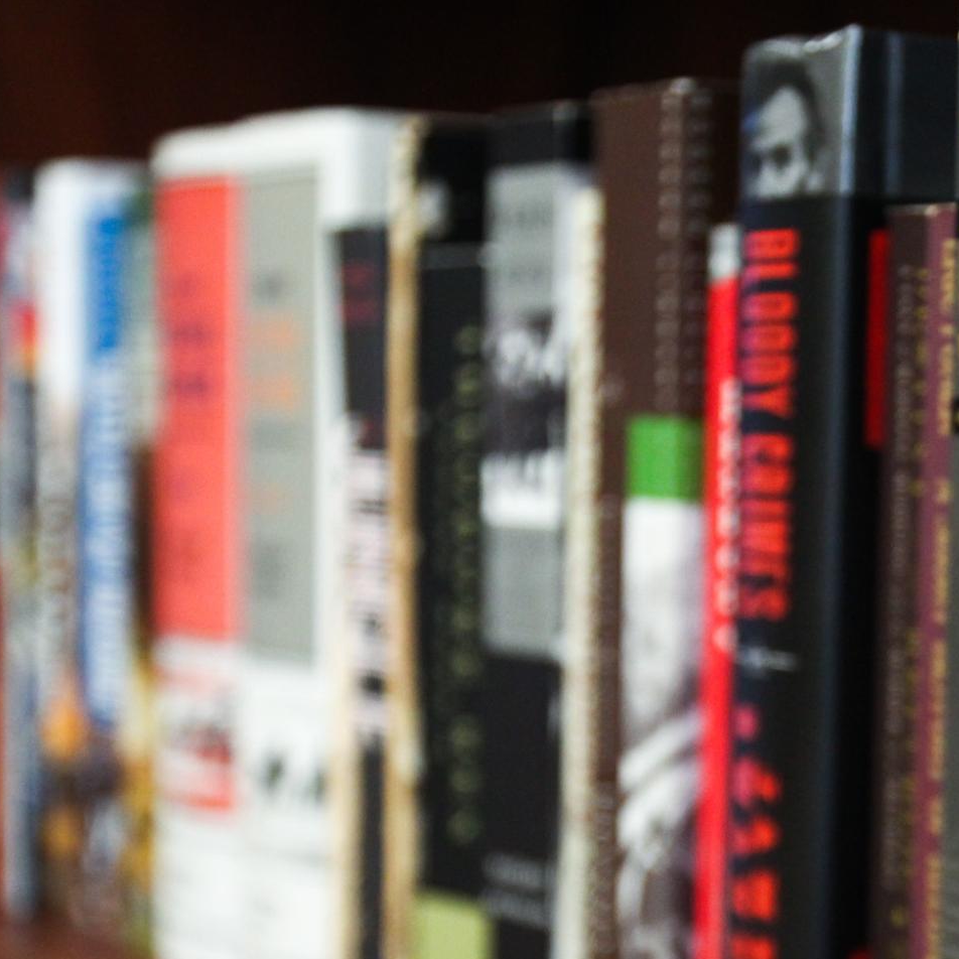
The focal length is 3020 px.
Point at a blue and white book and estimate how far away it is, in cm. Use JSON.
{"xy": [83, 527], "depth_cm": 84.5}
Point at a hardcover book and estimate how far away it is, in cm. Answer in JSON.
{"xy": [812, 622], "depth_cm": 59.2}
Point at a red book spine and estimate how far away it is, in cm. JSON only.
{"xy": [715, 734], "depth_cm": 63.0}
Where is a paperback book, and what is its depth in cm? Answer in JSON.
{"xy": [530, 601], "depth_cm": 67.8}
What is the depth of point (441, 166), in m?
0.701
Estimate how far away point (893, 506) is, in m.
0.580
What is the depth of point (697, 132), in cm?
63.2
